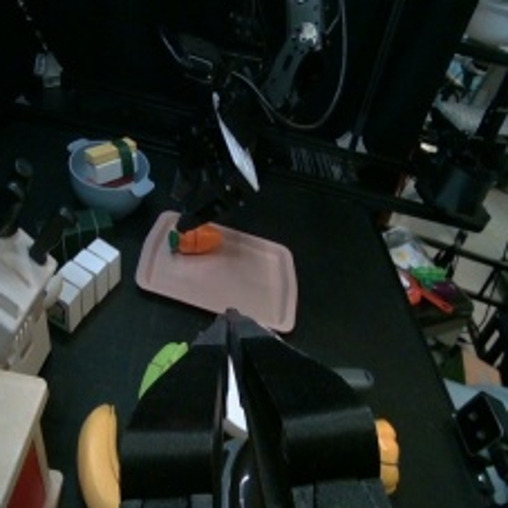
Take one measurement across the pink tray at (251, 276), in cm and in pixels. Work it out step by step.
Real size ≈ 22.3 cm
Opposite edges: (143, 247), (295, 292)
Apparent size = √((295 − 143)² + (292 − 247)²) = 159 px
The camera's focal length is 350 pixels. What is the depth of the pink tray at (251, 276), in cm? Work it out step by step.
Distance = focal length × real size ÷ apparent size = 350 × 22.3 ÷ 159 = 49.1 cm
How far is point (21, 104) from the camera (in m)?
0.68
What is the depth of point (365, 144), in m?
0.85
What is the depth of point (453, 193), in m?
0.72
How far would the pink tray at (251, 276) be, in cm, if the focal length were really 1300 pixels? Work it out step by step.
Distance = focal length × real size ÷ apparent size = 1300 × 22.3 ÷ 159 = 182.3 cm
